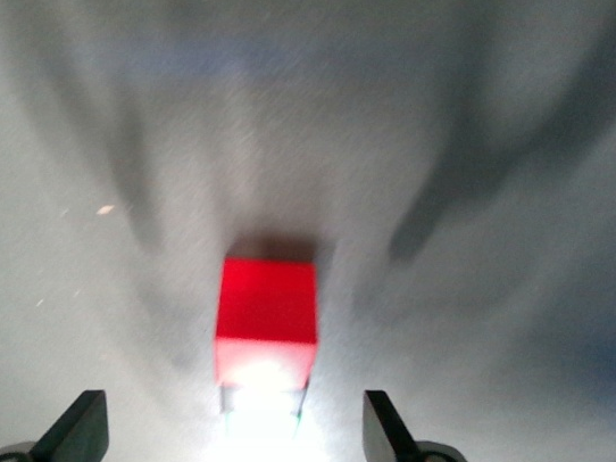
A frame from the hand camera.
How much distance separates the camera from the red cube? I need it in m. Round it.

0.14

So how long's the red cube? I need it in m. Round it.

0.05

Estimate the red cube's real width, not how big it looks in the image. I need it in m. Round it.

0.03

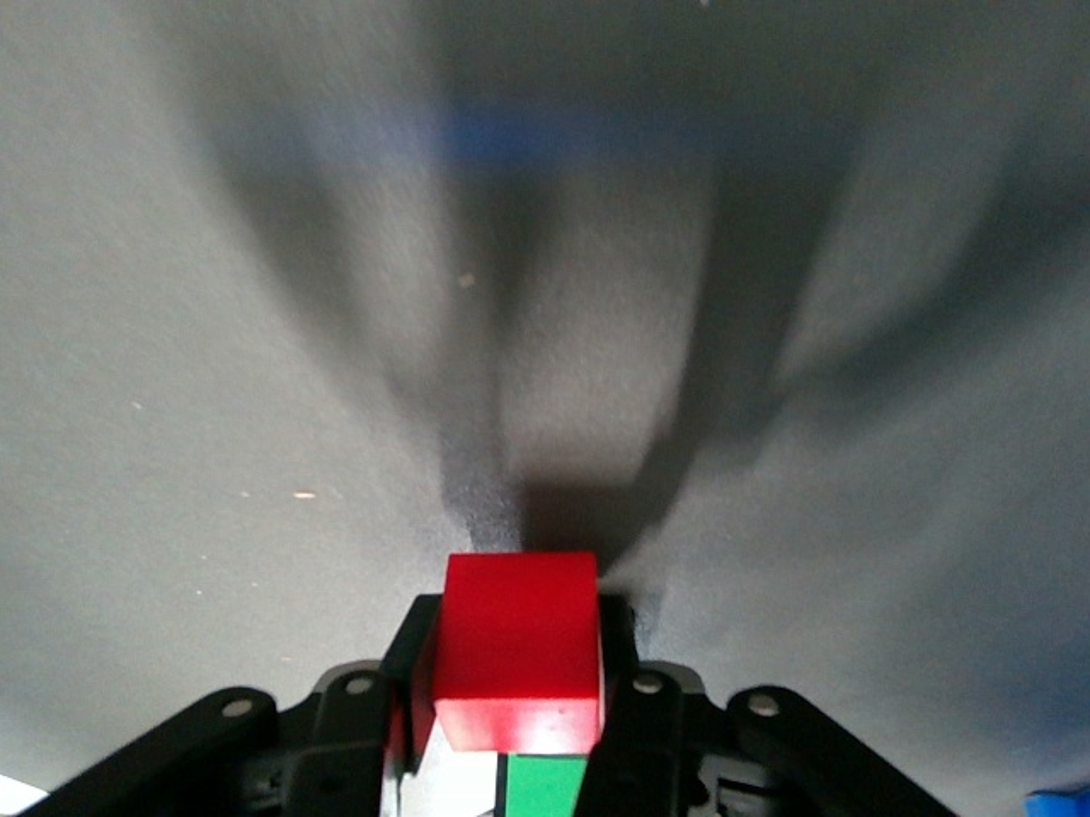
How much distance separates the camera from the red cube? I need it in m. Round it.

0.13

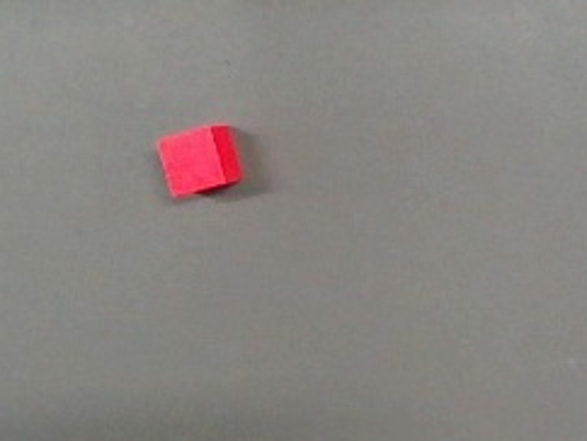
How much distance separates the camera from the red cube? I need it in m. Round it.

0.57

